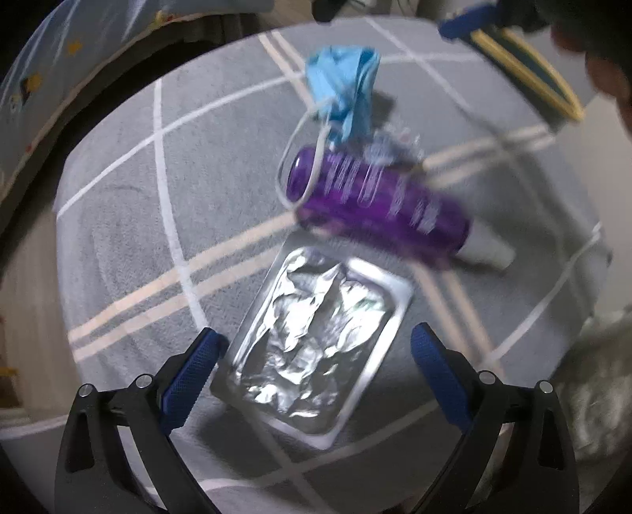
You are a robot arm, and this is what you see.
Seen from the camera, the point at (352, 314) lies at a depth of 118 mm.
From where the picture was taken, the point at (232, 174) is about 136 mm away.
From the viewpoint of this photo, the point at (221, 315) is 118 mm away.
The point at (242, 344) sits 115 mm from the camera.
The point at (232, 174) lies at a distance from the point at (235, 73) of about 115 mm.
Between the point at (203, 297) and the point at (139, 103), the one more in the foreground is the point at (203, 297).
